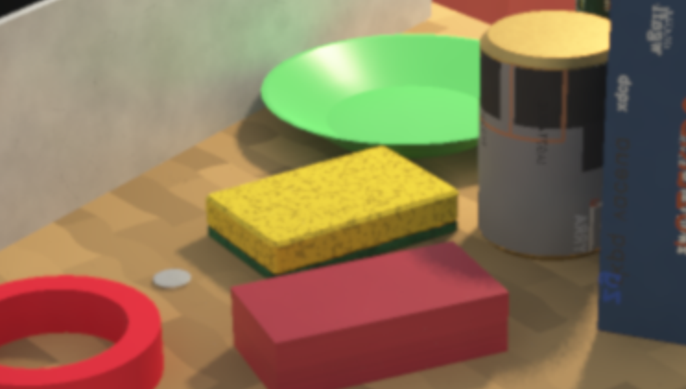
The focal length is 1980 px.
**Question:** Taking depth into account, what's the distance between the plate located at column 384, row 93 and point column 268, row 10?
**Answer:** About 8.8 centimetres.

**Question:** Looking at this photo, would you say point column 513, row 165 is nearer to the camera than the plate located at column 384, row 93? Answer yes or no.
**Answer:** Yes.

**Question:** What's the range from the camera to point column 331, row 329?
**Answer:** About 88.0 centimetres.

**Question:** I'd like the distance from the camera to point column 473, row 233.
**Answer:** About 103.6 centimetres.

**Question:** need distance point column 203, row 91 to point column 513, row 165
**Answer:** About 23.5 centimetres.

**Question:** Relative to the camera, is point column 268, row 10 nearer than point column 410, row 240? Answer yes or no.
**Answer:** No.

**Question:** From the camera's viewpoint, is point column 203, row 91 closer in than point column 425, row 358? Answer yes or no.
**Answer:** No.

